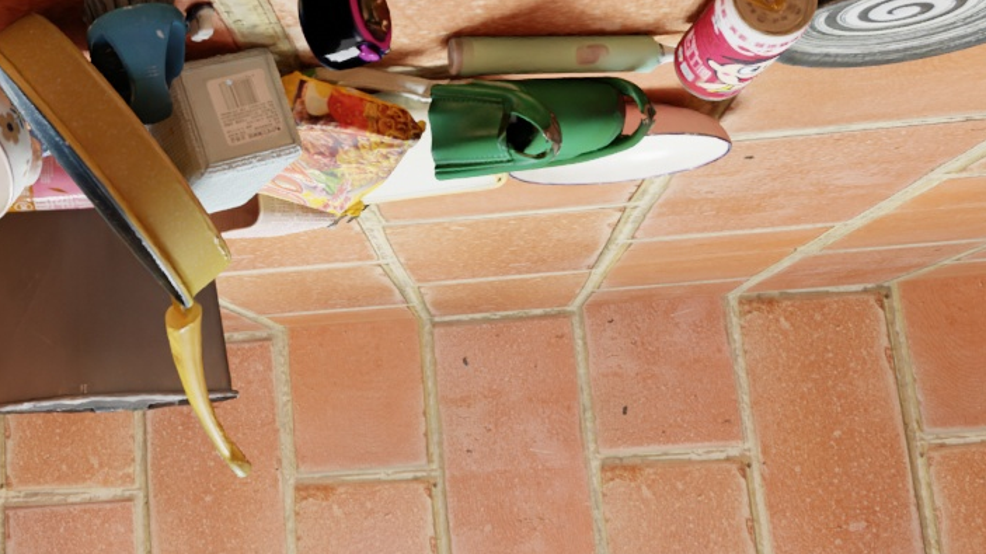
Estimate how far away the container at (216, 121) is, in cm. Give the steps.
Edges: (187, 62), (271, 181)
True size ≈ 9.8 cm
Size in pixels = sqrt((271 - 187)^2 + (181 - 62)^2) = 146 px
Focal length ≈ 1290 px
Distance = focal length * true size / size in pixels = 1290 * 9.8 / 146 = 86.6 cm
